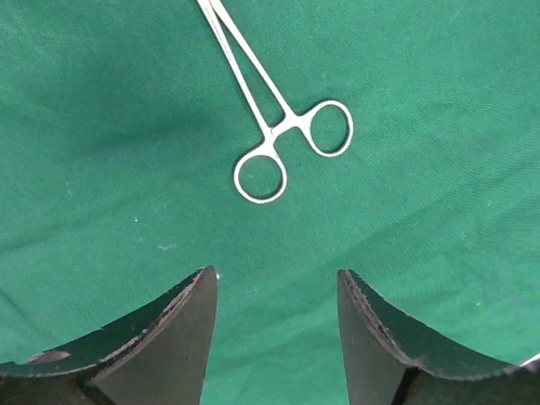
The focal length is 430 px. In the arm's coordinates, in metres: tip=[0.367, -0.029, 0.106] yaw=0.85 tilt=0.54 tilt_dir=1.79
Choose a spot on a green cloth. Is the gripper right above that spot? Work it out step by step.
Green cloth: at (101, 120)
Going straight down, the gripper lands at: (230, 190)
Error right in the image ≈ -0.055 m
Error up in the image ≈ 0.040 m
Image right, in the arm's axes = (cos(yaw), sin(yaw)) = (cos(0.85), sin(0.85)) = (0.660, 0.751)
Image up, in the arm's axes = (-sin(yaw), cos(yaw)) = (-0.751, 0.660)
Move = error right * image right + error up * image up = -0.055 * (0.660, 0.751) + 0.040 * (-0.751, 0.660) = (-0.066, -0.015) m
Goal = tip + move = (0.367, -0.029) + (-0.066, -0.015) = (0.301, -0.044) m
Distance to move = sqrt((-0.066)^2 + (-0.015)^2) = 0.068 m
Lined up (within 0.02 m)? 0.068 >= 0.02, so no
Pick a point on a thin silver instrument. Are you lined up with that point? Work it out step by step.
Thin silver instrument: at (215, 14)
Going straight down, the gripper lands at: (230, 190)
Error right in the image ≈ -0.002 m
Error up in the image ≈ 0.082 m
Image right, in the arm's axes = (cos(yaw), sin(yaw)) = (cos(0.85), sin(0.85)) = (0.660, 0.751)
Image up, in the arm's axes = (-sin(yaw), cos(yaw)) = (-0.751, 0.660)
Move = error right * image right + error up * image up = -0.002 * (0.660, 0.751) + 0.082 * (-0.751, 0.660) = (-0.063, 0.053) m
Goal = tip + move = (0.367, -0.029) + (-0.063, 0.053) = (0.304, 0.024) m
Distance to move = sqrt((-0.063)^2 + 0.053^2) = 0.082 m
Lined up (within 0.02 m)? 0.082 >= 0.02, so no
